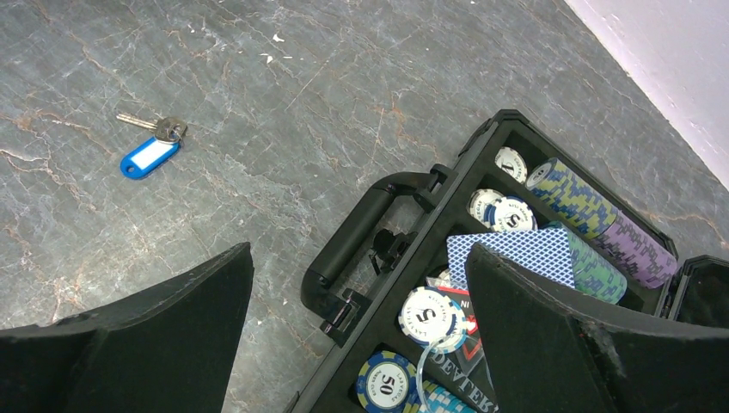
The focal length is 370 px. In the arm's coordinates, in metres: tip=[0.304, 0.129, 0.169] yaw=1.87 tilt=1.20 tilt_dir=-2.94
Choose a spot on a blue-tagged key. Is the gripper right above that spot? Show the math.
Blue-tagged key: at (156, 151)
Where the gripper would land: (316, 283)
Error right in the image ≈ -0.130 m
Error up in the image ≈ 0.103 m
Image right, in the arm's axes = (cos(yaw), sin(yaw)) = (cos(1.87), sin(1.87)) = (-0.295, 0.956)
Image up, in the arm's axes = (-sin(yaw), cos(yaw)) = (-0.956, -0.295)
Move = error right · image right + error up · image up = -0.130 · (-0.295, 0.956) + 0.103 · (-0.956, -0.295) = (-0.060, -0.155) m
Target = tip + move = (0.304, 0.129) + (-0.060, -0.155) = (0.244, -0.026) m
Length of the move = √((-0.060)² + (-0.155)²) = 0.166 m
Lined up (within 0.02 m)? 0.166 ≥ 0.02, so no
